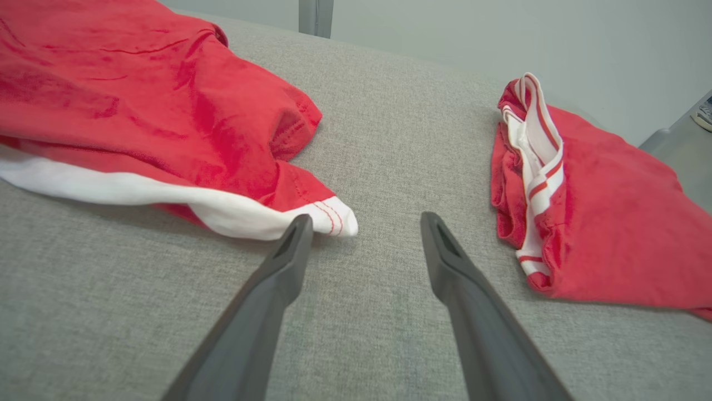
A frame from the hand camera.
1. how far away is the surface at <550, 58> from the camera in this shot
62.8cm
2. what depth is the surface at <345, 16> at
60.2cm
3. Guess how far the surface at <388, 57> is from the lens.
33.8cm
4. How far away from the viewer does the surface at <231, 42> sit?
27.6cm
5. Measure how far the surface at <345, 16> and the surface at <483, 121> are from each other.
49.5cm
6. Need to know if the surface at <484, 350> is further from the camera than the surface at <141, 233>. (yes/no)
No
